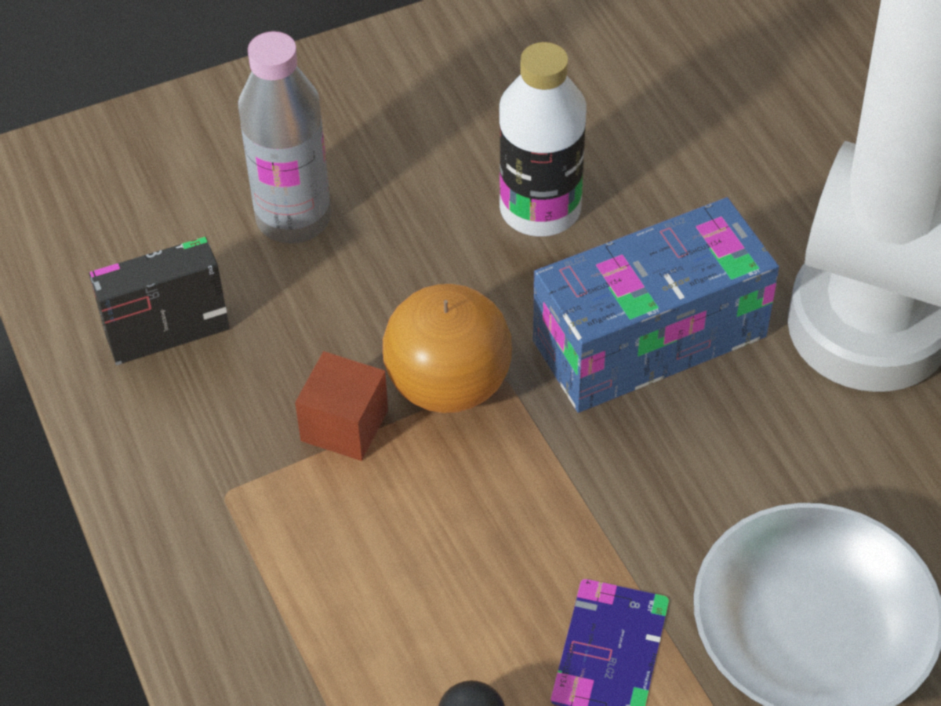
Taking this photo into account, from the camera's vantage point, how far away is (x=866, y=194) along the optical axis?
3.763ft

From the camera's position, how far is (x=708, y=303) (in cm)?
122.9

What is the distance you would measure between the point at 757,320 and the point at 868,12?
0.332m

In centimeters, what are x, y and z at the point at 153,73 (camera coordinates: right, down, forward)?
(-37.6, -33.2, 232.2)

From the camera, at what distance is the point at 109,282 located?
1.239m

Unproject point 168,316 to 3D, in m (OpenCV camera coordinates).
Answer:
(-0.196, -0.024, 1.267)

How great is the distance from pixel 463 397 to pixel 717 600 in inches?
7.93

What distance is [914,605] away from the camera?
115.1 centimetres

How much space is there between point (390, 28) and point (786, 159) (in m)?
0.315

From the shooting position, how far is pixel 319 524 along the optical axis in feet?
3.971

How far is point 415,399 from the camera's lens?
1228mm

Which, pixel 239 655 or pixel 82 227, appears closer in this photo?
pixel 239 655

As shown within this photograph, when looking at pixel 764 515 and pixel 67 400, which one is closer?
pixel 764 515

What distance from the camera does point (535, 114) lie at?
126.3cm

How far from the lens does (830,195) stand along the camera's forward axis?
1.181 meters

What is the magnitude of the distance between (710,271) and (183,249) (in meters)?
0.336

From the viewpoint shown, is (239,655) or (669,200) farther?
(669,200)
